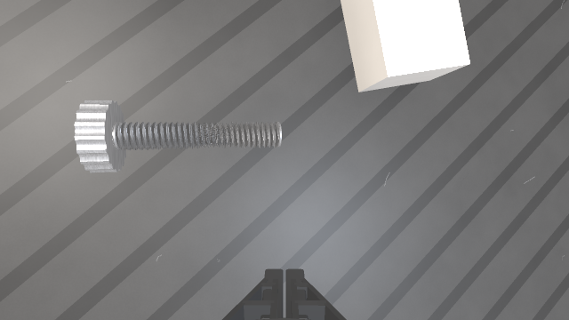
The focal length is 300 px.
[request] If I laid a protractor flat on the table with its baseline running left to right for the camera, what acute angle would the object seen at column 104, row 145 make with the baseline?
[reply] 2 degrees
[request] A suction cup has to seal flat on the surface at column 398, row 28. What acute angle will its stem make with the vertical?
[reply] 0 degrees
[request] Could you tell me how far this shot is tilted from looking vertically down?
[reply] 13 degrees
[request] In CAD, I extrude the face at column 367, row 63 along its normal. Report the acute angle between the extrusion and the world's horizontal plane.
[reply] 0 degrees
